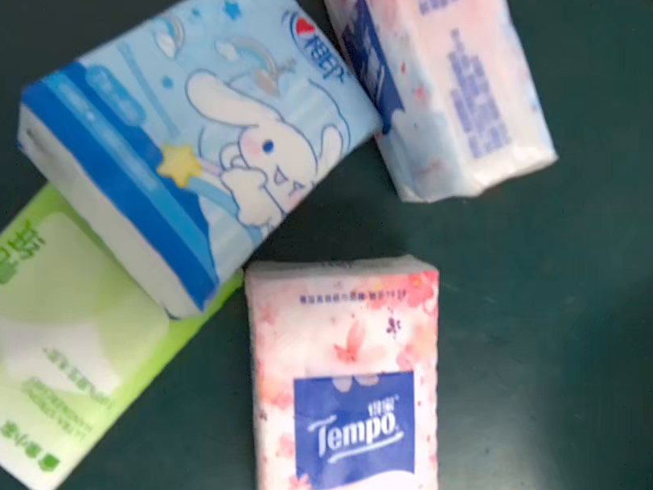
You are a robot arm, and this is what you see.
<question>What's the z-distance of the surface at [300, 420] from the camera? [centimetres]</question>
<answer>about 12.6 cm</answer>
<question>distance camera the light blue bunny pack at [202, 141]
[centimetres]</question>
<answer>about 11.8 cm</answer>
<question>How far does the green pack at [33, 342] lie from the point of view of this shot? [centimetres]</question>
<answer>about 13.0 cm</answer>
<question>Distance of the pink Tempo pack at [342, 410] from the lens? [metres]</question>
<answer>about 0.127 m</answer>
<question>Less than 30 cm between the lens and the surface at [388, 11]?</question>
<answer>yes</answer>
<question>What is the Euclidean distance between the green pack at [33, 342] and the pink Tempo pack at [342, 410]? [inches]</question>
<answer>about 3.0 in</answer>
